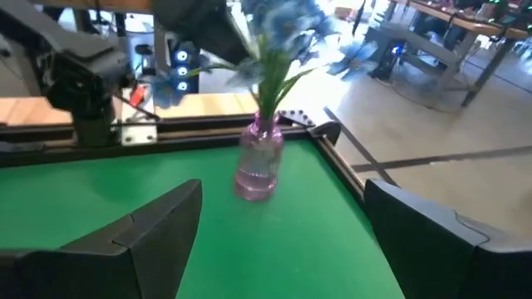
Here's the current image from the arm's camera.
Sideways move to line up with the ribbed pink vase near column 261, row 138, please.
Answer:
1.5 centimeters left
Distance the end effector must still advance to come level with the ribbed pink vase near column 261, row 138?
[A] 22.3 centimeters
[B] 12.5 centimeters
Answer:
[A] 22.3 centimeters
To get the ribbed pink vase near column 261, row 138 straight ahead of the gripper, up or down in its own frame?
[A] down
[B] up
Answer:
[A] down
